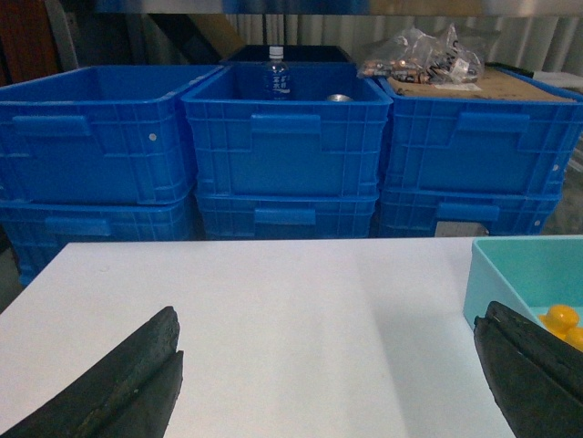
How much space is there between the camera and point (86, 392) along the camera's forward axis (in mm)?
68

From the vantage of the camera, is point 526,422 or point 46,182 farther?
point 46,182

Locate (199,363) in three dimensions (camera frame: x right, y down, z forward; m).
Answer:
(-0.106, 0.143, 0.387)

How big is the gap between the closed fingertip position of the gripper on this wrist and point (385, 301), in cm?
39.2

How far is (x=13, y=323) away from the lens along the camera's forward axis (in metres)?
0.437

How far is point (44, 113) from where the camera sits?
50.6 centimetres

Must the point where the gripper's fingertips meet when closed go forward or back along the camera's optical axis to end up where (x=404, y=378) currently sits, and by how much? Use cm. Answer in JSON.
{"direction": "forward", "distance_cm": 27.0}

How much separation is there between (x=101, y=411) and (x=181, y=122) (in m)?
0.556

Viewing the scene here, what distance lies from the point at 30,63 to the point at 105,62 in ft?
0.692

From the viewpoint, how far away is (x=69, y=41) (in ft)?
2.809

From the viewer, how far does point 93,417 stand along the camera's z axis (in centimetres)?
6.6

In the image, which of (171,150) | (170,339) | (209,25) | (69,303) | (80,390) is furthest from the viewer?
(209,25)

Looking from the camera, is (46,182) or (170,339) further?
(46,182)

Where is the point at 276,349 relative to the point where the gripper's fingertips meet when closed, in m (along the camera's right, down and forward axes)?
(-0.035, 0.111, 0.303)

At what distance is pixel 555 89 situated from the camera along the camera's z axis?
655 millimetres

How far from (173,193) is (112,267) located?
0.457 ft

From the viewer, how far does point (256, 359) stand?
39.2cm

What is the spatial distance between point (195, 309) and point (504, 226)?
55.6cm

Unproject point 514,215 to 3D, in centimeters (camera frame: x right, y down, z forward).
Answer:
(38.4, -2.2, 65.8)

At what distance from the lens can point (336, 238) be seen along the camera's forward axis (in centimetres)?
65.5

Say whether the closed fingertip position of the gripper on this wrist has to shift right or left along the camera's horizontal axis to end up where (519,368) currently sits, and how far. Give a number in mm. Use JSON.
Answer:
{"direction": "right", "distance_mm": 42}

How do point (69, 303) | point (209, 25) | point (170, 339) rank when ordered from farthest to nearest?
point (209, 25)
point (69, 303)
point (170, 339)

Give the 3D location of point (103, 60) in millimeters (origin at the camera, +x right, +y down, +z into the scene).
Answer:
(-544, -464, 1009)

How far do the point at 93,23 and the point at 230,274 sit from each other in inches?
34.16

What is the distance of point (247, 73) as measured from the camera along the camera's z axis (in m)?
0.888

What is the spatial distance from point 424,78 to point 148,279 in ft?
2.089

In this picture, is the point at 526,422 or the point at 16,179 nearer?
the point at 526,422
